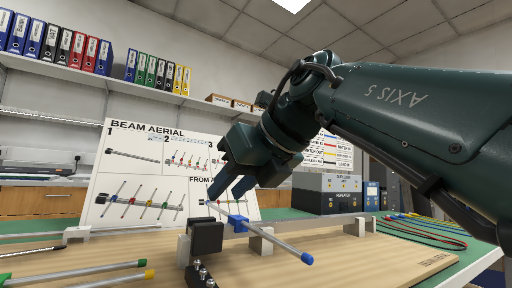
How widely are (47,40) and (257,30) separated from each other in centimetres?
195.0

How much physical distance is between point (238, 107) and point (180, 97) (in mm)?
667

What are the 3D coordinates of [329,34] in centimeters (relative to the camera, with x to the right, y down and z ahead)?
(89.0, -132.5, 242.5)

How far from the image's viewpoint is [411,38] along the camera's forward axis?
7.852 feet

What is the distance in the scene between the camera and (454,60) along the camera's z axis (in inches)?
90.80

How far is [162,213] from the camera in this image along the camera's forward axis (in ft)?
1.54

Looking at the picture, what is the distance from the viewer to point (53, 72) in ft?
5.45

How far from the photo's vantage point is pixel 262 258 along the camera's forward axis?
33.0 centimetres

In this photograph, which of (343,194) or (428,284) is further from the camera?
(343,194)

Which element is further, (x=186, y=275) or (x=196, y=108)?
(x=196, y=108)

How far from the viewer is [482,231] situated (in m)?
0.07

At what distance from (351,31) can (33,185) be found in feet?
10.26

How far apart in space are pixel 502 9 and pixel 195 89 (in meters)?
3.20

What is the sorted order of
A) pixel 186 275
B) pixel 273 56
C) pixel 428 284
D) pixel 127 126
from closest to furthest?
pixel 186 275 → pixel 428 284 → pixel 127 126 → pixel 273 56

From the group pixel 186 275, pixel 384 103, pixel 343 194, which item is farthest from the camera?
pixel 343 194

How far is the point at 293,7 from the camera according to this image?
205.4cm

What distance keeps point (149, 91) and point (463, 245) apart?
225.0 cm

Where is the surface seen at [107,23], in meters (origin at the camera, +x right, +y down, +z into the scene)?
(-1.494, -1.213, 2.017)

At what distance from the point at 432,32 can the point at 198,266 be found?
322.6cm

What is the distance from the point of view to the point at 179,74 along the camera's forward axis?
205.1cm

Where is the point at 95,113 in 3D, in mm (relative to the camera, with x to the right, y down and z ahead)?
(-1532, -291, 1913)

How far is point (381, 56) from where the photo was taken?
2.79 m

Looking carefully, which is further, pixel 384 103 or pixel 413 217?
pixel 413 217
